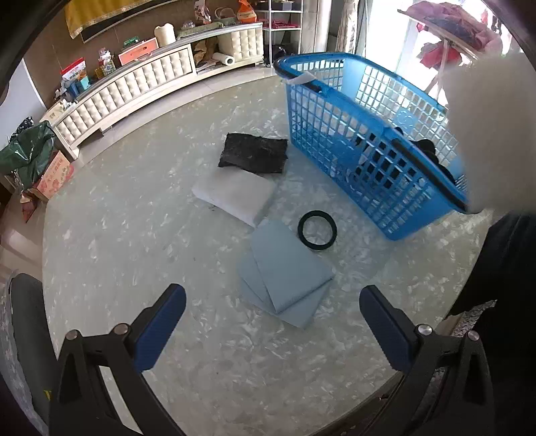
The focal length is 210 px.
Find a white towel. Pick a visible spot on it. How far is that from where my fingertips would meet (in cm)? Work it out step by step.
Where the fingertips would meet: pixel (269, 278), depth ≈ 13.1 cm
White towel: pixel (237, 191), depth ≈ 22.7 cm
Ahead = object depth - fingertip depth = 22.7 - 13.1 = 9.6 cm
Right of the fingertips ≈ -3.6 cm
Down from the fingertips ≈ -7.1 cm
Total distance = √(ahead² + right² + down²) = √(9.6² + (-3.6)² + (-7.1)²) = 12.5 cm
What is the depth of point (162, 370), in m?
0.152
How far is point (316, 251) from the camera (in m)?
0.213
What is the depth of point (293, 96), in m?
0.197
